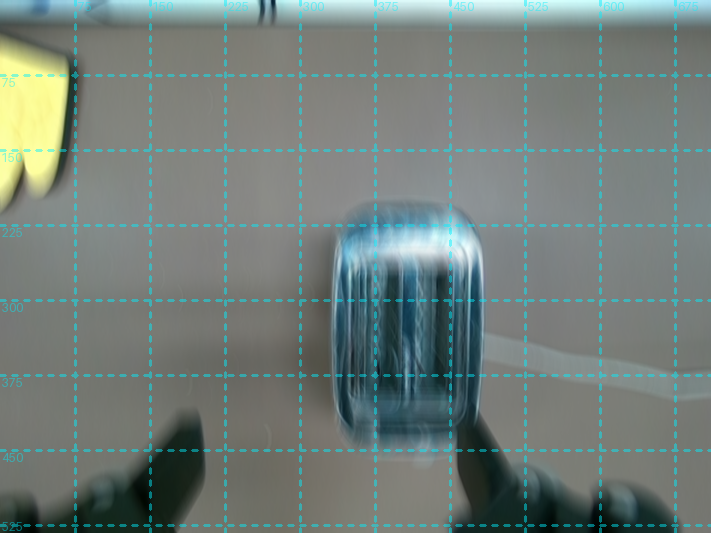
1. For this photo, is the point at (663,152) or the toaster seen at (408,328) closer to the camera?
toaster seen at (408,328)
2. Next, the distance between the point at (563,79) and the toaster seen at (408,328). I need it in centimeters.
43.5
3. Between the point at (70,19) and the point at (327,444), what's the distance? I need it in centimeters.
71.1
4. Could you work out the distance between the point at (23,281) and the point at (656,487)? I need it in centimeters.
96.7
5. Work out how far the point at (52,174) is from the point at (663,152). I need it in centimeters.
86.0
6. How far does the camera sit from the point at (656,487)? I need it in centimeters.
62.3
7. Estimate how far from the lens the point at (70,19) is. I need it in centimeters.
60.5
